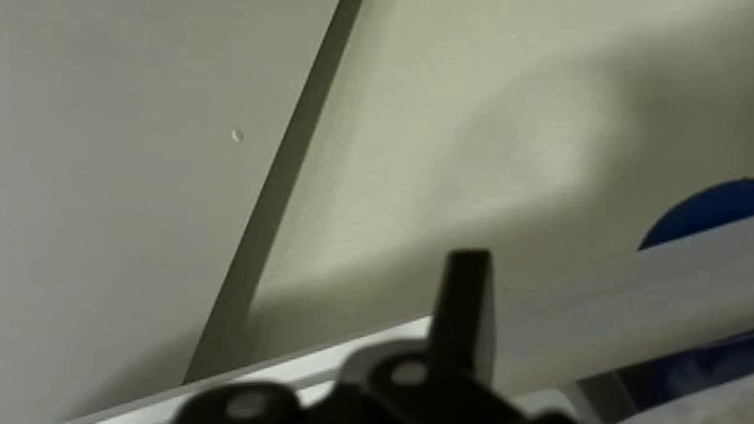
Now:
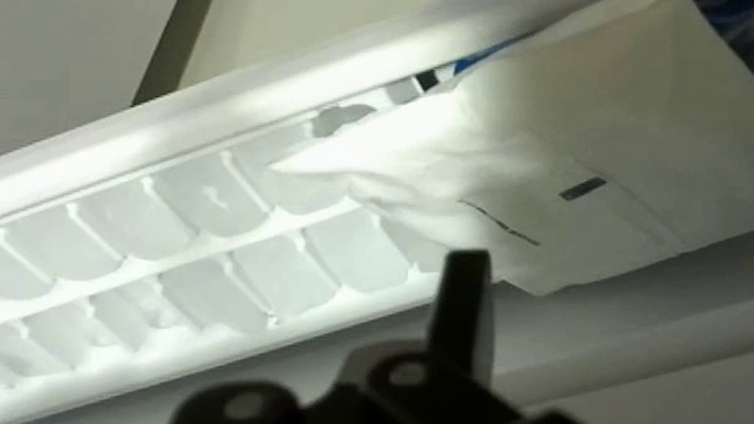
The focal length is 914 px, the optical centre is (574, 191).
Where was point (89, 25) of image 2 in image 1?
[186, 189]
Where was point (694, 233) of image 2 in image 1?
out of view
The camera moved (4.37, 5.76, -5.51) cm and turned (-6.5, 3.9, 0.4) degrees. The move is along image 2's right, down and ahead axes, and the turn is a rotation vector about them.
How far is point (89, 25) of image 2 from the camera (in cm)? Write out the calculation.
Match in image 1: (186, 189)
Lens distortion: small
With the camera's turn undone = (186, 189) rotated by (6.5, -3.9, -0.4) degrees = (107, 86)
Parallax in y = 86 − 25 = 61 px
Pixels from centre = 86 − 191 = -105 px
Depth = (focal length × move down − pixels from centre × move ahead) ÷ parallax = (914 × 5.76 − (-105) × (-5.51)) ÷ 61 = (5264.64 − 578.55) ÷ 61 = 4686.09 ÷ 61 = 76.8 cm
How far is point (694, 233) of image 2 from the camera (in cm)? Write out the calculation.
Match in image 1: out of view, so can't triangulate
Depth ≈ 33.2 cm
